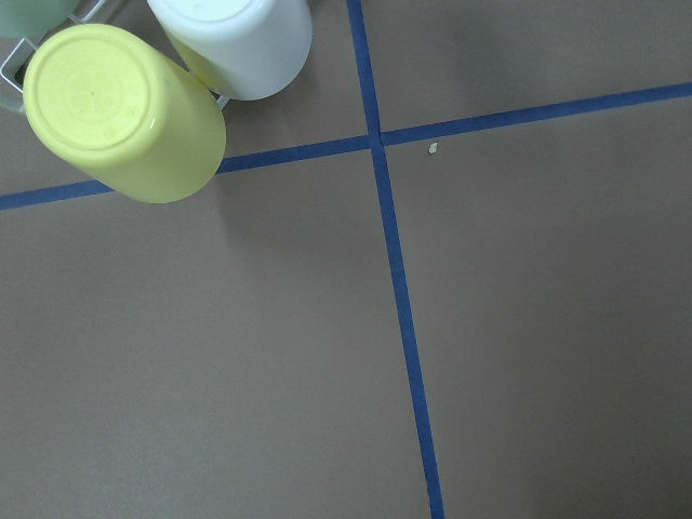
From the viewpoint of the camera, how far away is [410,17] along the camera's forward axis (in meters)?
0.355

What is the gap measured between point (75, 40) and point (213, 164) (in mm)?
89

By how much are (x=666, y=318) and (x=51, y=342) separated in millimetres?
448

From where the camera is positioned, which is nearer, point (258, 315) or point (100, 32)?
point (100, 32)

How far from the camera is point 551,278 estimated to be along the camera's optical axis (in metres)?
0.366

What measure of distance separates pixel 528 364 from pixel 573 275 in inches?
2.89

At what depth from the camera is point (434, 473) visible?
371 millimetres

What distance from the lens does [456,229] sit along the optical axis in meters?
0.363

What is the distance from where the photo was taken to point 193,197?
0.357m

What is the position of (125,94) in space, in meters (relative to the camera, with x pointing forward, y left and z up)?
(0.198, 0.087, 0.066)

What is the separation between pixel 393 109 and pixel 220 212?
5.63 inches

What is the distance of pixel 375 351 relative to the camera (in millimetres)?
366

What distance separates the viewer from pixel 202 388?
1.193 feet

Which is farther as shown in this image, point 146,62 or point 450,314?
point 450,314

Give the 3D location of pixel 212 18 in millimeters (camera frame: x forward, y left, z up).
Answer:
(201, 54, 97)

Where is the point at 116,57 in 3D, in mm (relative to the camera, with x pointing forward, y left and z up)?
(197, 90, 80)

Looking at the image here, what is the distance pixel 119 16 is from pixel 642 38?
371mm

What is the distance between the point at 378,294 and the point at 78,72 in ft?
0.763

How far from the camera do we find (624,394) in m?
0.372

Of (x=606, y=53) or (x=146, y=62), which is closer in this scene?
(x=146, y=62)

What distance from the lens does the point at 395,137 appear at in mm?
359
